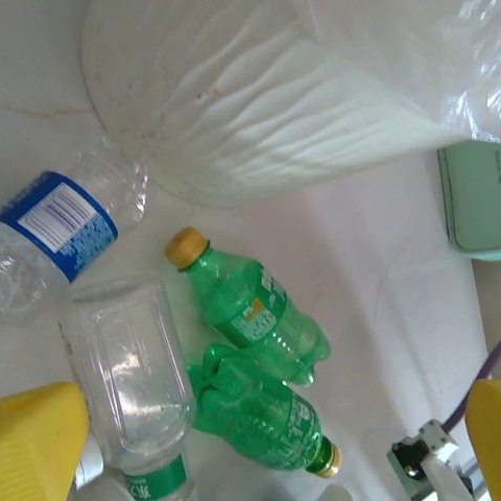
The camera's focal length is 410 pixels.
claw tip to the yellow cap @ (186,247) distance: 20.8 cm
TCP approach distance the blue label @ (53,213): 13.8 cm
the green bottle @ (243,303) left-right relation to gripper: Left
